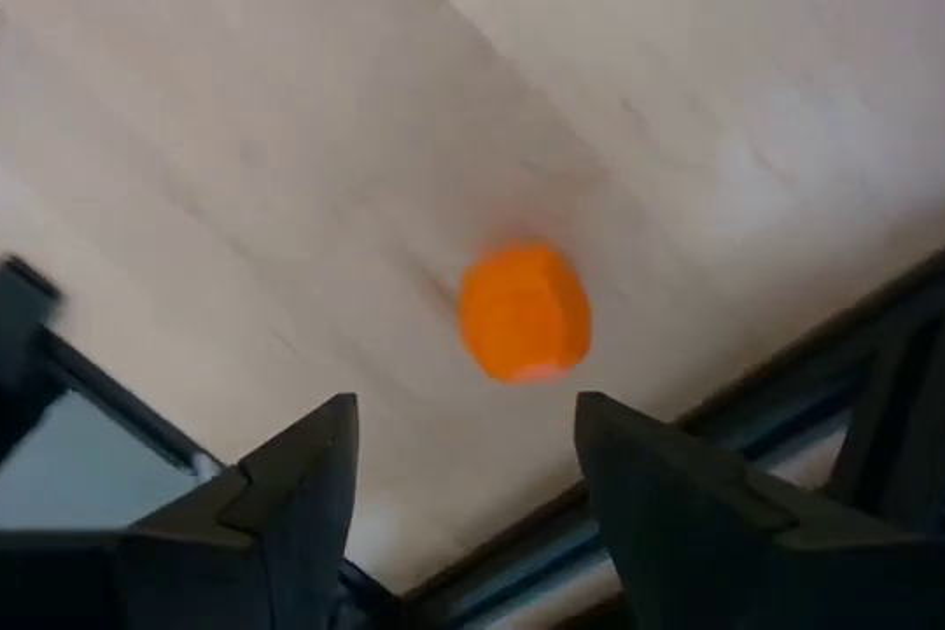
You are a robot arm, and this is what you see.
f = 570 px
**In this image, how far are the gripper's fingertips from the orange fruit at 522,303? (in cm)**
The orange fruit at 522,303 is 4.7 cm away.

